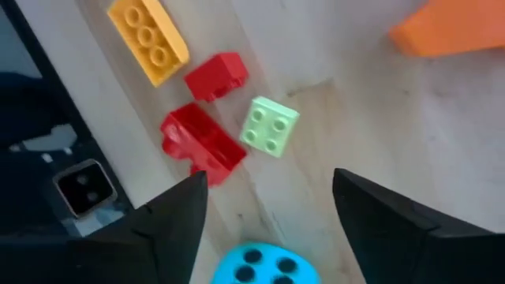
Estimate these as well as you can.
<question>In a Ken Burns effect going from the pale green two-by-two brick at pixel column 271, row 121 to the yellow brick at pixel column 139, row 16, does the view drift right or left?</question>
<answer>left</answer>
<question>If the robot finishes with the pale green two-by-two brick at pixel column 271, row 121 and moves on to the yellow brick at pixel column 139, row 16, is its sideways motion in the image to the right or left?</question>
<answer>left</answer>
